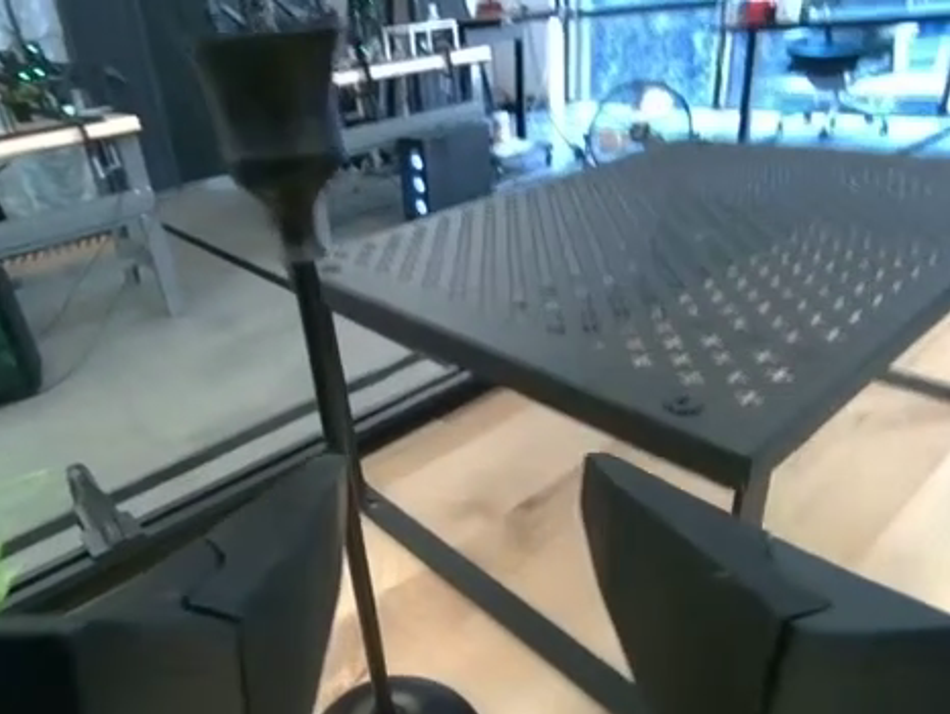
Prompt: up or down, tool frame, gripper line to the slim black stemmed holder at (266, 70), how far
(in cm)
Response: up by 7.0

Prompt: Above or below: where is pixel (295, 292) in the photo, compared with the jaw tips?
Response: Above.

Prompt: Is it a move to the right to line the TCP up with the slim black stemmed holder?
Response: No.

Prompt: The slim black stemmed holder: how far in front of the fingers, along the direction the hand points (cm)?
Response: 7.5

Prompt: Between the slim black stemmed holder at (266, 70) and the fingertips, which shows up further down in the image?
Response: The fingertips.

